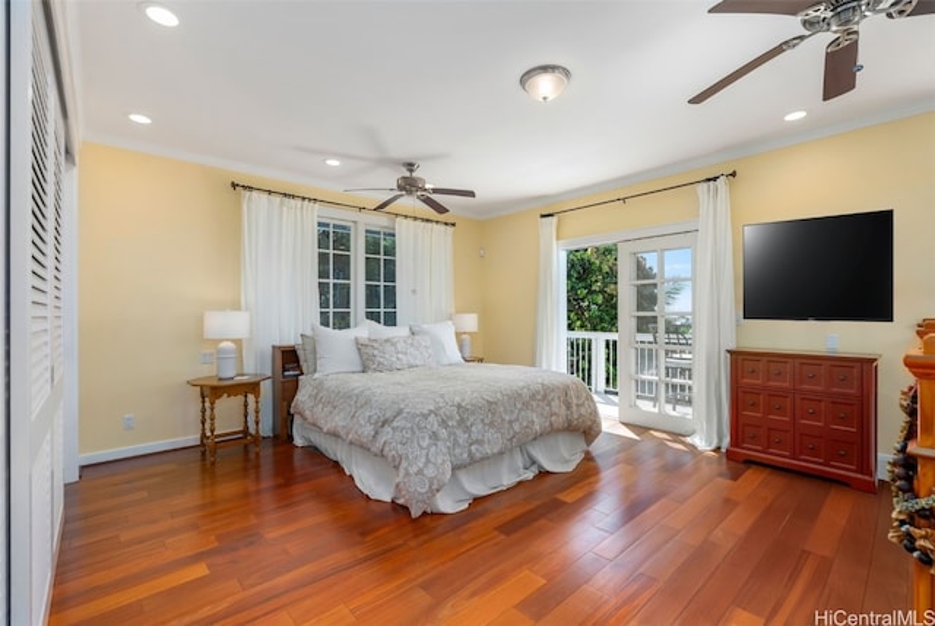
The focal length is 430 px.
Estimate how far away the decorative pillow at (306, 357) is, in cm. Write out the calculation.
Edge pixels: (304, 333), (309, 375)
Real size ≈ 38.7 cm
Apparent size = √((309 − 304)² + (375 − 333)²) = 42 px
Distance from the camera = focal length × real size ÷ apparent size = 430 × 38.7 ÷ 42 = 396.2 cm
